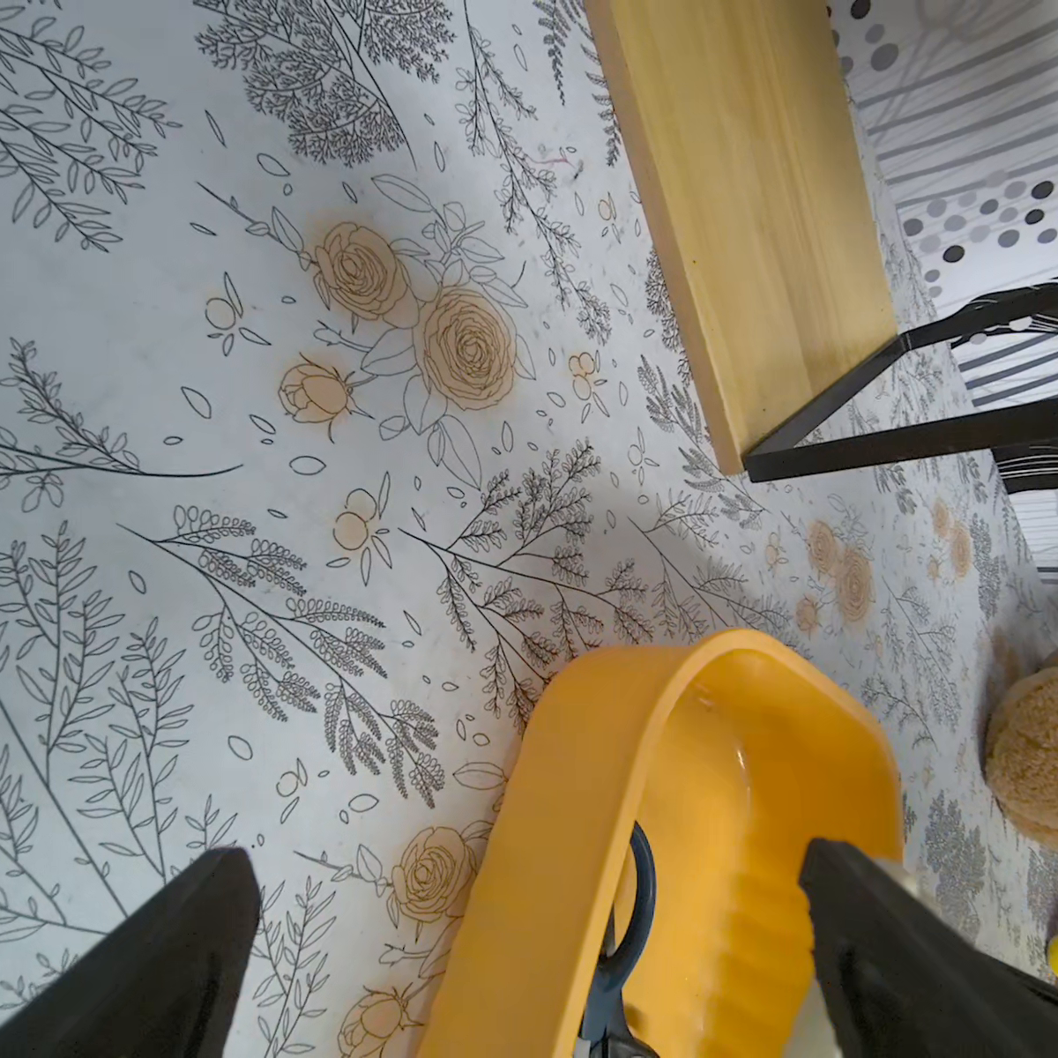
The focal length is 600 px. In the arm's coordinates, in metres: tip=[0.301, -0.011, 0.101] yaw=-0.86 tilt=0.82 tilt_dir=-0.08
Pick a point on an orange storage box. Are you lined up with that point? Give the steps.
Orange storage box: pixel (710, 740)
Spot straight below the gripper: (318, 743)
Error right in the image ≈ 0.172 m
Error up in the image ≈ -0.024 m
Image right, in the arm's axes = (cos(yaw), sin(yaw)) = (cos(-0.86), sin(-0.86)) = (0.652, -0.758)
Image up, in the arm's axes = (-sin(yaw), cos(yaw)) = (0.758, 0.652)
Move = error right × image right + error up × image up = 0.172 × (0.652, -0.758) + (-0.024) × (0.758, 0.652) = (0.094, -0.146) m
Target = tip + move = (0.301, -0.011) + (0.094, -0.146) = (0.395, -0.157) m
Length of the move = √(0.094² + (-0.146)²) = 0.174 m
Lined up (within 0.02 m)? 0.174 ≥ 0.02, so no
